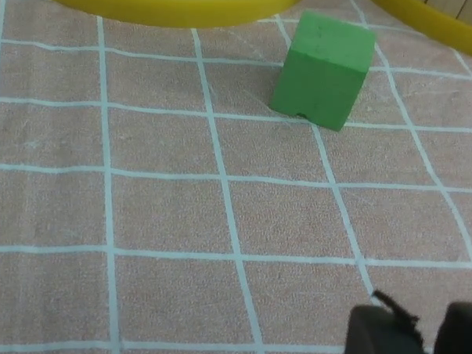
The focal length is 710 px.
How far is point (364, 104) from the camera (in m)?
0.326
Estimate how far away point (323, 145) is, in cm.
30.2
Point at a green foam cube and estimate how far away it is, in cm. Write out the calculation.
Pixel: (328, 61)
Opposite edges: (308, 119), (342, 21)
Size in the image = sqrt((342 - 308)^2 + (119 - 21)^2) = 104 px
Physical size ≈ 4.4 cm
Distance from the camera = focal length * physical size / size in the image = 710 * 4.4 / 104 = 30.0 cm
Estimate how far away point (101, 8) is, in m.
0.337
